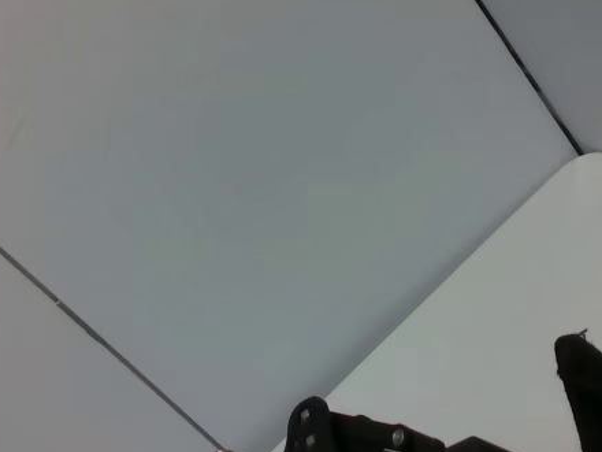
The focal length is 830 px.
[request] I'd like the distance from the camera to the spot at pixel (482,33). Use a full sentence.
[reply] From where the picture was taken, the spot at pixel (482,33) is about 71cm away.
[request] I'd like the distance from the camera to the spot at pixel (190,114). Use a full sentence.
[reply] From where the picture was taken, the spot at pixel (190,114) is about 64cm away.
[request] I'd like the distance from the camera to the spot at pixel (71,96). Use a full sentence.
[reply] From where the picture was taken, the spot at pixel (71,96) is about 61cm away.
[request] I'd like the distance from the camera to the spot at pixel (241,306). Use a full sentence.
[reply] From where the picture was taken, the spot at pixel (241,306) is about 69cm away.
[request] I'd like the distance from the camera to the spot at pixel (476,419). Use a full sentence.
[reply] From where the picture was taken, the spot at pixel (476,419) is about 56cm away.
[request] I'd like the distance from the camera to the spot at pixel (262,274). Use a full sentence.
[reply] From where the picture was taken, the spot at pixel (262,274) is about 69cm away.
